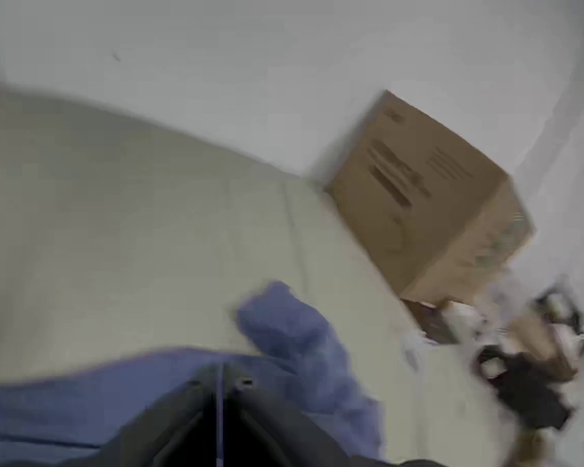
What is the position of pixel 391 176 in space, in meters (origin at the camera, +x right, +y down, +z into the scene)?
(0.363, -0.204, 1.017)

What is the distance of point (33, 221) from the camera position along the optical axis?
12.92 inches

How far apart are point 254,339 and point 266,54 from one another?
84.7 cm

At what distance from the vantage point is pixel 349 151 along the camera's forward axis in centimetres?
119.3

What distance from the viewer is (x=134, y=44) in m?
0.66

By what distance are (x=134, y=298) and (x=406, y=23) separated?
1236 mm

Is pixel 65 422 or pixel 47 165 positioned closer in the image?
pixel 65 422

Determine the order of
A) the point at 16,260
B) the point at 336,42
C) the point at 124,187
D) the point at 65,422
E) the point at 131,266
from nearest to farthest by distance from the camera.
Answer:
the point at 65,422
the point at 16,260
the point at 131,266
the point at 124,187
the point at 336,42

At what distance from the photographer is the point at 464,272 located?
898 mm

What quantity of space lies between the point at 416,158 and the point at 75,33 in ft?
3.77

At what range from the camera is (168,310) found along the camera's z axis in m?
0.38

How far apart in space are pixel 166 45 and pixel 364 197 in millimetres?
857

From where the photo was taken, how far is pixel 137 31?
25.20 inches

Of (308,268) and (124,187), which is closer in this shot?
(124,187)

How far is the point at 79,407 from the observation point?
0.20 metres

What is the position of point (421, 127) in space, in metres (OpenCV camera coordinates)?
(0.469, -0.364, 0.939)

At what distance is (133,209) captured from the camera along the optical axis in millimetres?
491

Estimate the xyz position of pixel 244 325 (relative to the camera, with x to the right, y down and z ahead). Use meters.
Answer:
(-0.071, 0.146, 0.441)

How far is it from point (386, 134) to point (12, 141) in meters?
1.18

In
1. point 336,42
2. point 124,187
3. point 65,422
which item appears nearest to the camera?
point 65,422

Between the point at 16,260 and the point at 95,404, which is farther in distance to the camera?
the point at 16,260

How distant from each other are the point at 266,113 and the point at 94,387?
0.95 meters

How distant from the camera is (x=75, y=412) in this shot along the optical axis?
0.20 m
